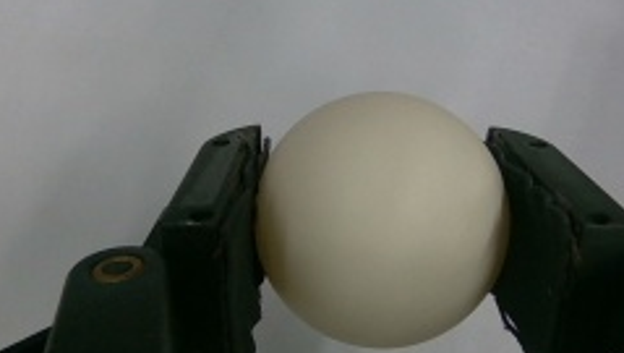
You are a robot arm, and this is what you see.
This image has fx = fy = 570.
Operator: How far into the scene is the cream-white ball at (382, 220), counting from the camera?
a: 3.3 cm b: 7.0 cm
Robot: b: 7.0 cm
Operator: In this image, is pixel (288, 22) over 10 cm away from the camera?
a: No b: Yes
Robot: b: Yes
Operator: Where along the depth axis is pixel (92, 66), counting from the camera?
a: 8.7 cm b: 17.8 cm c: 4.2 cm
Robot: b: 17.8 cm
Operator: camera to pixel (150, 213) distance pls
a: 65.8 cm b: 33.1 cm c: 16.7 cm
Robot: c: 16.7 cm
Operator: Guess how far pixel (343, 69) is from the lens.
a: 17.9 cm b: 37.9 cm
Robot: a: 17.9 cm
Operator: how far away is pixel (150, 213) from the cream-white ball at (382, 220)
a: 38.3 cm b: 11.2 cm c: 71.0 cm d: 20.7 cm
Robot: b: 11.2 cm
